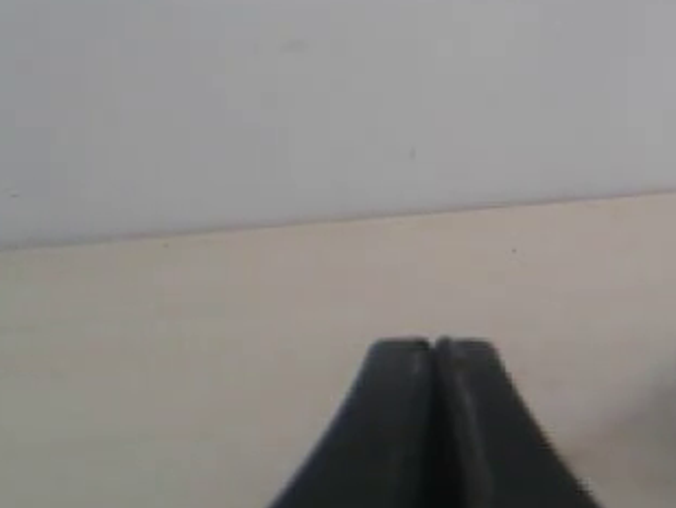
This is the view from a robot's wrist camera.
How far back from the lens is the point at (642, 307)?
52.5 centimeters
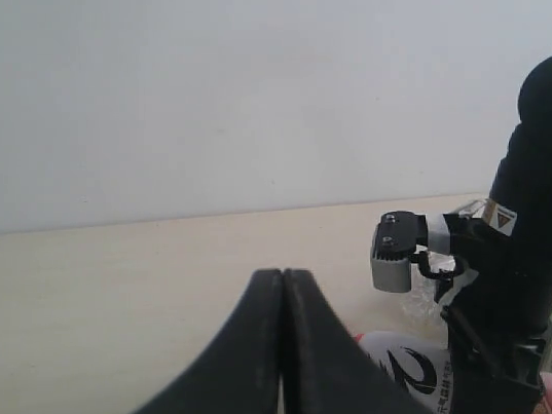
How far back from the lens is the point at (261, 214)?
66.6 centimeters
